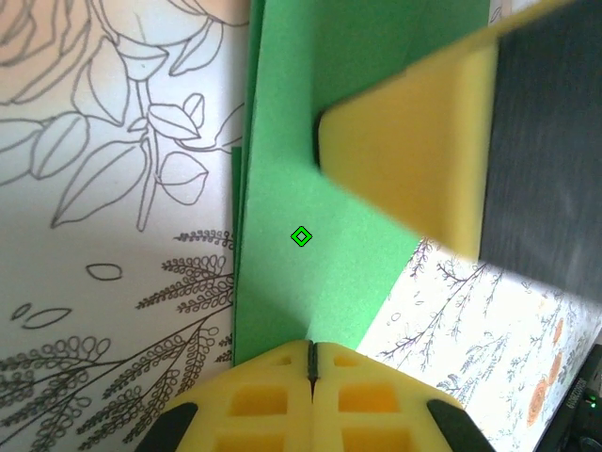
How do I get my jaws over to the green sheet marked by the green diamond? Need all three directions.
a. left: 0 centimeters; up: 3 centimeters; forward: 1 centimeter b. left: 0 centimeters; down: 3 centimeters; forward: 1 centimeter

a

